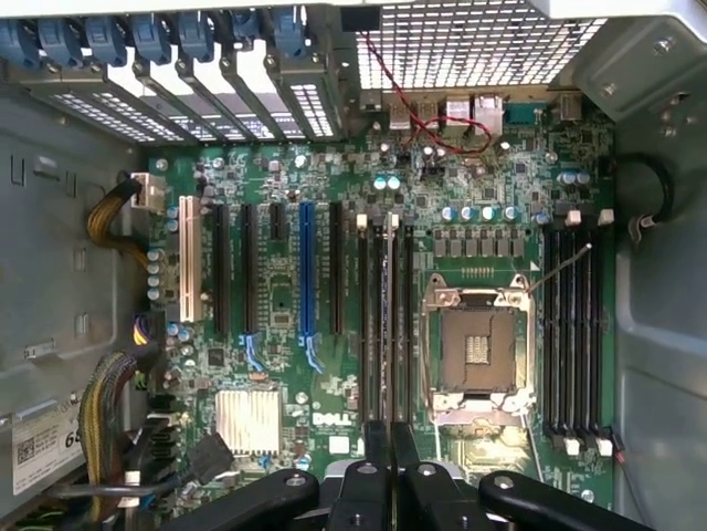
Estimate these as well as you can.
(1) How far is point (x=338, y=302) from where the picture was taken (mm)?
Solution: Estimated at 299 mm.
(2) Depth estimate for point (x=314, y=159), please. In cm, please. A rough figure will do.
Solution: It's roughly 30 cm from the lens.
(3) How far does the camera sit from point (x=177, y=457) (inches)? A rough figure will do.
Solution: I'd estimate 12 in.
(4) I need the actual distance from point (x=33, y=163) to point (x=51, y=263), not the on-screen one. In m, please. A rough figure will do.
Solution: Estimated: 0.05 m.
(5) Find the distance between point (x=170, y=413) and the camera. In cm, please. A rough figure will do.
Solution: Depth: 31 cm.
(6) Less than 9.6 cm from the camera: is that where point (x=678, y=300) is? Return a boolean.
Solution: false
